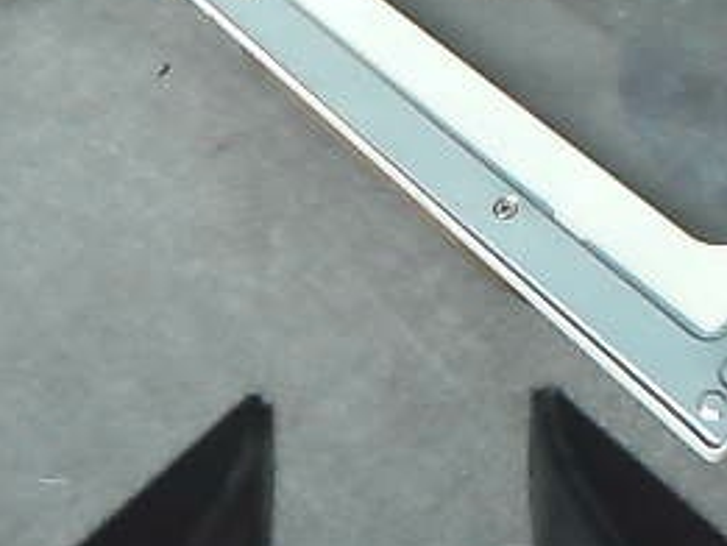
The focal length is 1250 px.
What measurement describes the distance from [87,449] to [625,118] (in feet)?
0.629

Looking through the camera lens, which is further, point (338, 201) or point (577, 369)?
point (338, 201)

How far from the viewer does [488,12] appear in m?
0.421

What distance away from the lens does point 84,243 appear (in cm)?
41.6

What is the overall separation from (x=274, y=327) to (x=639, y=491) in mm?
288

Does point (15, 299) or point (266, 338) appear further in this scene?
point (15, 299)

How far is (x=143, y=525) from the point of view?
97 millimetres

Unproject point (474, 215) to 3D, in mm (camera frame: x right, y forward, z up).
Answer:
(30, 336, 15)

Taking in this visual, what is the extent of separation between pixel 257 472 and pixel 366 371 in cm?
26.2

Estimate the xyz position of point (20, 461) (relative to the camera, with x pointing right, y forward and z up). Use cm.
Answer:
(-10.1, 38.5, -5.5)

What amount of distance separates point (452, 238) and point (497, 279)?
0.067 ft

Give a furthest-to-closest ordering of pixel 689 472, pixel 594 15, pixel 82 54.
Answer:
pixel 82 54 > pixel 594 15 > pixel 689 472

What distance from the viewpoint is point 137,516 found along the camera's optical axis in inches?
3.87

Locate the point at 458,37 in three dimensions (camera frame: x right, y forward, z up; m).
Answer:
(0.032, 0.418, 0.080)

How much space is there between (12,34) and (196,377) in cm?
16.9

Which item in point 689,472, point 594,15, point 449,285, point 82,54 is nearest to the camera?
point 689,472

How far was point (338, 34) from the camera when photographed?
38.0cm

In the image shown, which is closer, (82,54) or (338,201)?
(338,201)

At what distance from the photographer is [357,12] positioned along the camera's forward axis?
1.260 feet

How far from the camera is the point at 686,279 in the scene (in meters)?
0.315

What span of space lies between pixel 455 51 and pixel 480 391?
0.121 metres

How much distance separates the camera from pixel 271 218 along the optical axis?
403 mm

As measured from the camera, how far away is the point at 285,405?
0.372 metres
